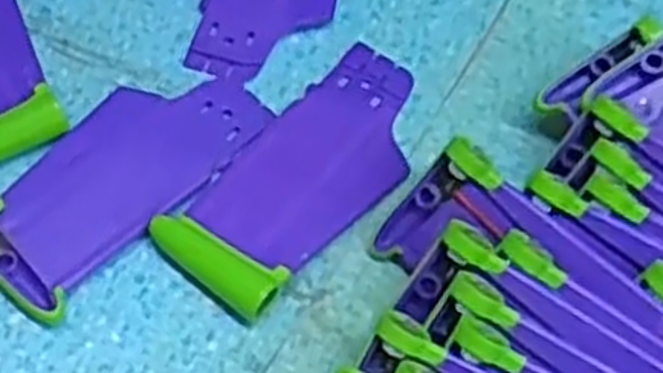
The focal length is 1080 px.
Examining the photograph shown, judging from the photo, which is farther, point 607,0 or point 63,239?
point 607,0

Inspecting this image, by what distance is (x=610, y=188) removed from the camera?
276 mm

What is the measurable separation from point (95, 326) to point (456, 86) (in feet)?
0.408

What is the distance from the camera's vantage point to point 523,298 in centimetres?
25.8

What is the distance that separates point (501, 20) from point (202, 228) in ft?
0.380

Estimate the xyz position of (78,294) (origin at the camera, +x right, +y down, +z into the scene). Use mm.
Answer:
(-65, 28, 271)

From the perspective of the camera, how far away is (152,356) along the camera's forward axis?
0.267m

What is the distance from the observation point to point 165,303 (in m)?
0.275

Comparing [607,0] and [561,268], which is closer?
[561,268]

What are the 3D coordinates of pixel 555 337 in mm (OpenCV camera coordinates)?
(50, 34, 255)

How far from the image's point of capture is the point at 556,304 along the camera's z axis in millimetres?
258

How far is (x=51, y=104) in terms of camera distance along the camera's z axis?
29.1 cm

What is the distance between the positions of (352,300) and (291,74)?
0.072 meters

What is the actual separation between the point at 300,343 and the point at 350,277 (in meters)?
0.023

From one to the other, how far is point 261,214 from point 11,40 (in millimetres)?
91

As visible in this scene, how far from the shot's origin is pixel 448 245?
26.3 cm

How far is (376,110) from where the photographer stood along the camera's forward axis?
0.309m

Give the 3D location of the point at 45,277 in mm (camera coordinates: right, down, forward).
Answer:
(-73, 23, 268)

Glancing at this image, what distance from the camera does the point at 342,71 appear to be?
315 mm
